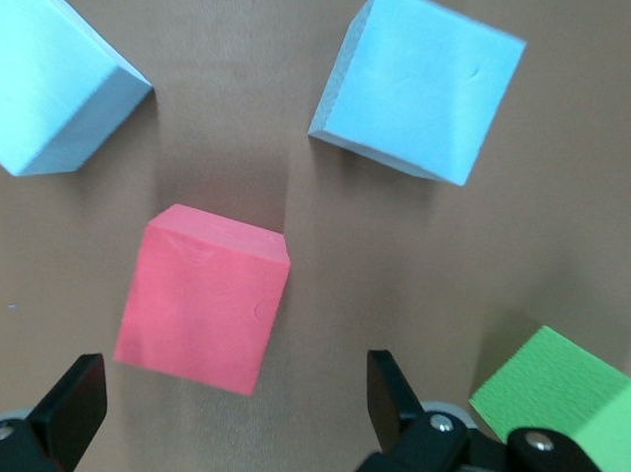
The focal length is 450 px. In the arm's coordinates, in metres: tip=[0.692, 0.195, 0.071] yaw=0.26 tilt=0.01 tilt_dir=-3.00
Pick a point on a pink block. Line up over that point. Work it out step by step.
Pink block: at (204, 311)
Going straight down, the gripper lands at: (239, 339)
Offset right in the image ≈ -0.013 m
Offset up in the image ≈ 0.012 m
Image right, in the arm's axes = (cos(yaw), sin(yaw)) = (cos(0.26), sin(0.26)) = (0.966, 0.257)
Image up, in the arm's axes = (-sin(yaw), cos(yaw)) = (-0.257, 0.966)
Move = offset right × image right + offset up × image up = -0.013 × (0.966, 0.257) + 0.012 × (-0.257, 0.966) = (-0.016, 0.008) m
Goal = tip + move = (0.692, 0.195) + (-0.016, 0.008) = (0.676, 0.203) m
Length of the move = √((-0.016)² + 0.008²) = 0.018 m
Lined up before moving (within 0.02 m)? 0.018 < 0.02, so yes
